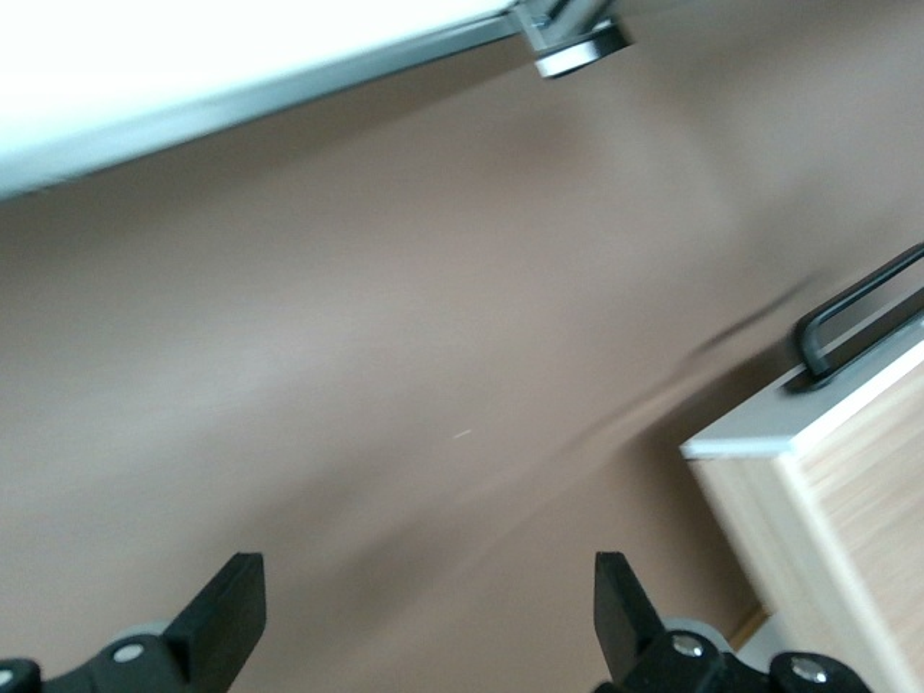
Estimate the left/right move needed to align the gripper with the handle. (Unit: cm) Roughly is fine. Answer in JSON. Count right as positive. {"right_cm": 23}
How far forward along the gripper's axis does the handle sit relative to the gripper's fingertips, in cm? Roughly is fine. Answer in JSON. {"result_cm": 18}
